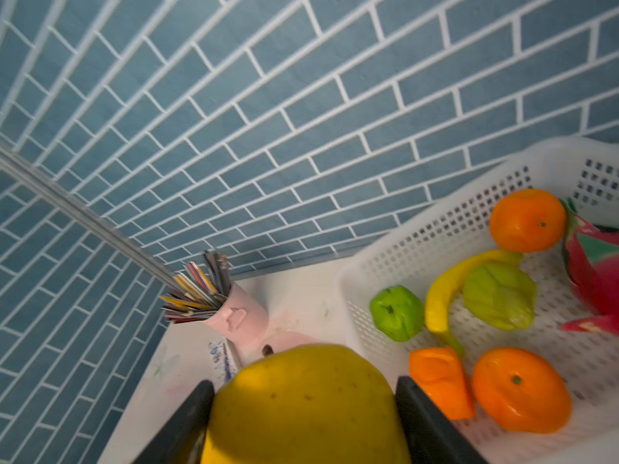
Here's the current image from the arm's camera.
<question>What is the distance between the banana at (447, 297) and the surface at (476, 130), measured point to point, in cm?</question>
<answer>About 21.5 centimetres.</answer>
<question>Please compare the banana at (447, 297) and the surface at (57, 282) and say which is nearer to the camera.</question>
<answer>The banana at (447, 297).</answer>
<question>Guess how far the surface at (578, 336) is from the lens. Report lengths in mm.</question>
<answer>About 299 millimetres.</answer>
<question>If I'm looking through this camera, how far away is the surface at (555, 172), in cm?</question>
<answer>About 33.6 centimetres.</answer>
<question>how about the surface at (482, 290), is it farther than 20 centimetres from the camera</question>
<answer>Yep.</answer>
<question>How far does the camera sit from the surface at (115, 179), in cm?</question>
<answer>About 56.7 centimetres.</answer>
